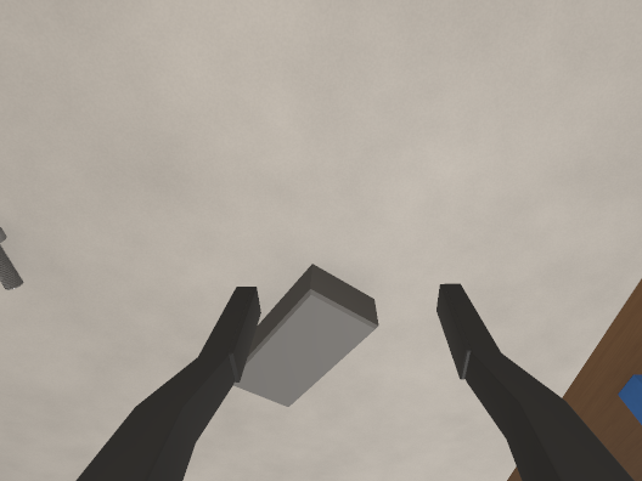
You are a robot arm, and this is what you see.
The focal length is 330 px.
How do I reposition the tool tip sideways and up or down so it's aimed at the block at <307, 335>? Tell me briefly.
Shift it 0.017 meters to the left and 0.032 meters down.
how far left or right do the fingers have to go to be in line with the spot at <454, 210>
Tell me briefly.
It's 0.043 meters to the right.
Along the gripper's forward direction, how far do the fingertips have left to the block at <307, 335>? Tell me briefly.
0.013 meters along the approach axis.
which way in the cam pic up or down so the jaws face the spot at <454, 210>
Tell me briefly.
That's a move up.
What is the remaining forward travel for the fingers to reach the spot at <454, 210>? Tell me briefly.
Approximately 0.032 meters.
